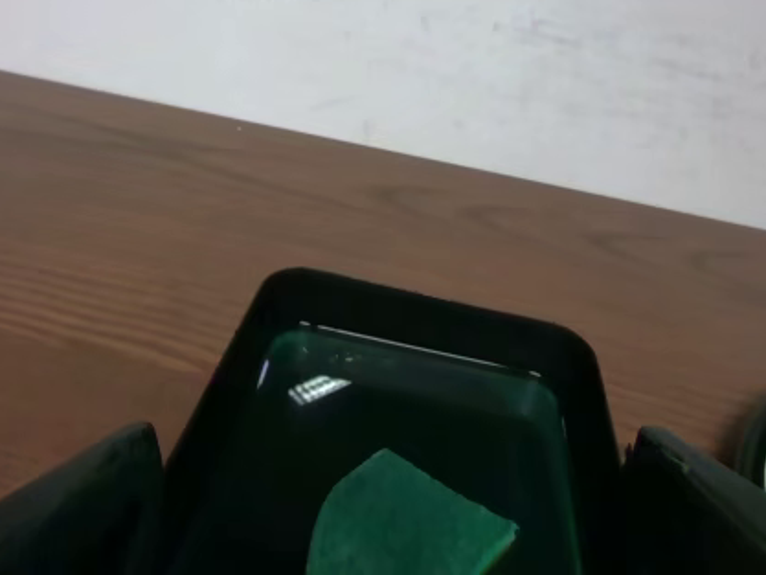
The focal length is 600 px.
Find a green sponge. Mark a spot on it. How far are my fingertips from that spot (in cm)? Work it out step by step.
Where the fingertips would meet: pixel (389, 457), depth ≈ 9.5 cm
Green sponge: pixel (406, 524), depth ≈ 23.8 cm
Ahead = object depth − fingertip depth = 23.8 − 9.5 = 14.3 cm
Right of the fingertips ≈ 0.5 cm
Down from the fingertips ≈ 7.8 cm
Total distance = √(ahead² + right² + down²) = √(14.3² + 0.5² + 7.8²) = 16.3 cm
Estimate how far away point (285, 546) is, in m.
0.244
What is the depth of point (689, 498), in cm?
8.3
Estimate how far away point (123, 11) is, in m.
0.578
